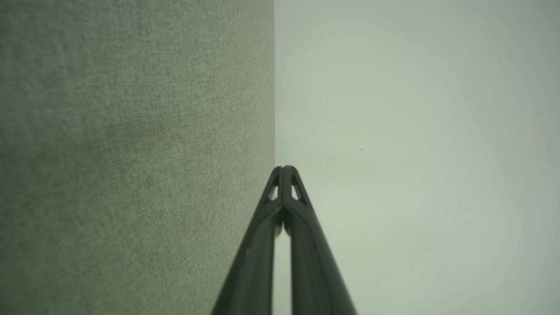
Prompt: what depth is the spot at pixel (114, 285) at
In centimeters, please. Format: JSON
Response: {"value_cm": 10.5}

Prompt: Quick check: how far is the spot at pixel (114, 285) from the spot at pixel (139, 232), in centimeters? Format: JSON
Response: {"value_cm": 2.7}

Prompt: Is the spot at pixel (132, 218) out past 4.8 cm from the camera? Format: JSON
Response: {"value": true}

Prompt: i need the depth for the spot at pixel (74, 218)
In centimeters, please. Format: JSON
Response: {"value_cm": 8.6}

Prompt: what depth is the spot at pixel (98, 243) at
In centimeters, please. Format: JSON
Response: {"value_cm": 9.5}

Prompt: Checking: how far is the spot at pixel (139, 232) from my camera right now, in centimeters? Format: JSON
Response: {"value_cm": 11.9}

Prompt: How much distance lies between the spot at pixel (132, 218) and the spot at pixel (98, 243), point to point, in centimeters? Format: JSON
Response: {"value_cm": 2.1}

